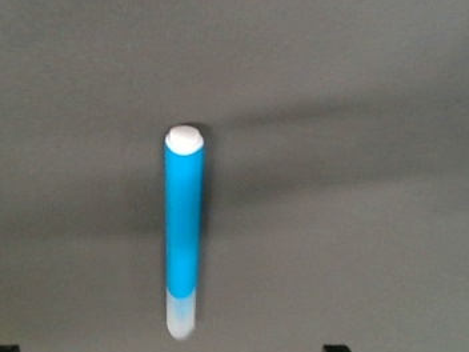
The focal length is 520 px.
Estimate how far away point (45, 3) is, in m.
0.18
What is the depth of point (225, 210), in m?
0.23
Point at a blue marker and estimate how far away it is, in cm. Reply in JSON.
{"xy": [184, 140], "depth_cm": 20.2}
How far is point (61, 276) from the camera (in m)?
0.27
